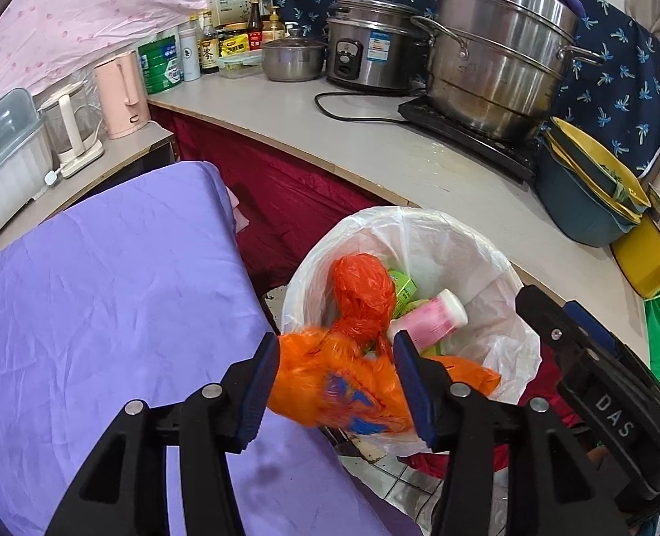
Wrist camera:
If you measured from the camera, how much farther would the point at (248, 65) be than the point at (312, 268)? Give it in m.
Around 0.401m.

If you measured from the camera, how much farther would the point at (379, 465) be than the point at (377, 86)? Give it in m.
Around 0.176m.

If you measured from the camera, how much farther would the point at (466, 217) be than the point at (264, 465)? Give it in m.
Around 0.142m.

Guess how far the point at (461, 292) is from the lens. Give it in m.
Around 0.338m.

What is the true 3D distance from the point at (466, 217) to the point at (461, 292)? Give it in m.
Around 0.099m.

Please give distance of the point at (264, 465) from the point at (379, 465). Give it in m.
Around 0.777m.

how far is the point at (248, 65) from the point at (377, 86) in real life
Give it in m.
Around 0.419m.

